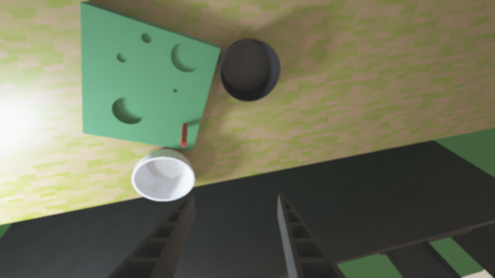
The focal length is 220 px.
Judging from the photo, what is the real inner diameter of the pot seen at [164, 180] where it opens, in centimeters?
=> 12 cm.
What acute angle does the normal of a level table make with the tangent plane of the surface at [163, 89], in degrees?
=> 90 deg.
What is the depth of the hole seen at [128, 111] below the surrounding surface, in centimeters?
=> 1 cm.
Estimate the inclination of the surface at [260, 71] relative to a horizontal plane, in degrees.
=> 0 deg.
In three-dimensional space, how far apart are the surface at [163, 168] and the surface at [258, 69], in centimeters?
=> 31 cm.
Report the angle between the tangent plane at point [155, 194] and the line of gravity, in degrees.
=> 9 deg.
